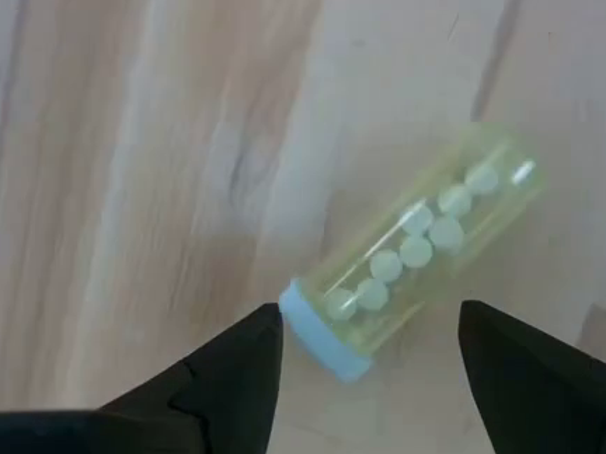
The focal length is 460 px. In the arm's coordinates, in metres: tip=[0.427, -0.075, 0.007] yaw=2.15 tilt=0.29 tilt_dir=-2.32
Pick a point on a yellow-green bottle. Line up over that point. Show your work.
Yellow-green bottle: pixel (415, 265)
Where the gripper would land: (370, 322)
Gap right in the image ≈ 0.011 m
Gap up in the image ≈ 0.015 m
Image right, in the arm's axes = (cos(yaw), sin(yaw)) = (cos(2.15), sin(2.15)) = (-0.547, 0.837)
Image up, in the arm's axes = (-sin(yaw), cos(yaw)) = (-0.837, -0.547)
Move = gap right × image right + gap up × image up = 0.011 × (-0.547, 0.837) + 0.015 × (-0.837, -0.547) = (-0.019, 0.001) m
Target = tip + move = (0.427, -0.075) + (-0.019, 0.001) = (0.408, -0.074) m
Length of the move = √((-0.019)² + 0.001²) = 0.019 m
Lined up already (within 0.02 m)? 0.019 < 0.02, so yes
